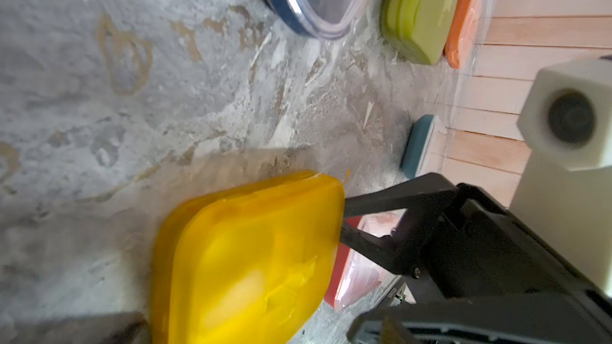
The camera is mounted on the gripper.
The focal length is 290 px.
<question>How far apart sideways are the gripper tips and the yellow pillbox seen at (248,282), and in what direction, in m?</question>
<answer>left 0.005 meters</answer>
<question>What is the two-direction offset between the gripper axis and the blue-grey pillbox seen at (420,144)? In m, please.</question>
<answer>right 0.158 meters, then down 0.025 meters</answer>
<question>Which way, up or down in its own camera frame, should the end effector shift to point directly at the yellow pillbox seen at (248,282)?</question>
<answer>up</answer>
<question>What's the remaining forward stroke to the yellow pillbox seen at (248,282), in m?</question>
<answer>0.009 meters</answer>
